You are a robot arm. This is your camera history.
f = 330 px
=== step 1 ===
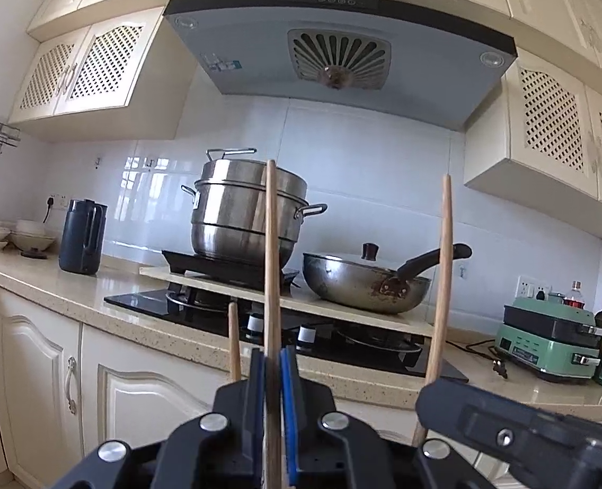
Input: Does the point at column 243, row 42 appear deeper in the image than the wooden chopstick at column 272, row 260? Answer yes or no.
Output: Yes.
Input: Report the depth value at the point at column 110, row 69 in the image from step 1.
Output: Approximately 80.7 centimetres.
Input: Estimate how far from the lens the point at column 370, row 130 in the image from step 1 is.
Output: That's 100.8 centimetres.
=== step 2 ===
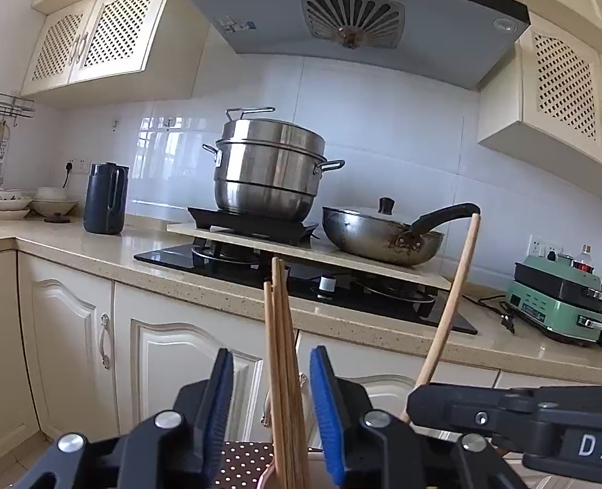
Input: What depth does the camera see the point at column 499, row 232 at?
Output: 94.8 centimetres, roughly.
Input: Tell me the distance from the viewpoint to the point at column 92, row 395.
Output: 63.1 centimetres, roughly.
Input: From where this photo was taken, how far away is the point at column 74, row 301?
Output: The depth is 60.3 centimetres.
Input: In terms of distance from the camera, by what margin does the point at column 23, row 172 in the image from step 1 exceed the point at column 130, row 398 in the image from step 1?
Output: Depth difference is 49.2 centimetres.
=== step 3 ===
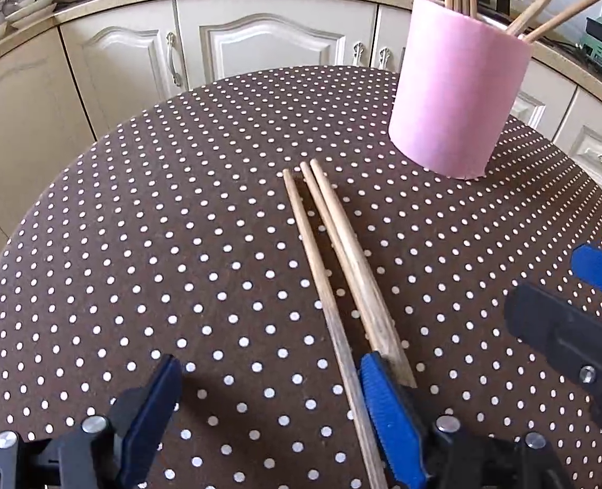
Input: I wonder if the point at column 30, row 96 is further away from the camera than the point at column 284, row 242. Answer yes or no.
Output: Yes.
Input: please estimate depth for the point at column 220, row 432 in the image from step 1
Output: Somewhere near 7.0 centimetres.
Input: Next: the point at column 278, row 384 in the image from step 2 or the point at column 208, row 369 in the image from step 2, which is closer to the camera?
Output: That's the point at column 278, row 384 in the image from step 2.
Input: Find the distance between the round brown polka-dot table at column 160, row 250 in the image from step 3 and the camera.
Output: The camera is 13.8 centimetres from the round brown polka-dot table at column 160, row 250 in the image from step 3.
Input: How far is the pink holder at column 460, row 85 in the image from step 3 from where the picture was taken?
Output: About 14.4 centimetres from the camera.
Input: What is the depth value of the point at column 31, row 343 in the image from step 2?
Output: 64.6 centimetres.
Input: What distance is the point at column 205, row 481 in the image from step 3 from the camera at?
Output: I'd estimate 8.2 centimetres.
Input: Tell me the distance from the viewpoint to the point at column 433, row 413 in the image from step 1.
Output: Its depth is about 9.2 centimetres.
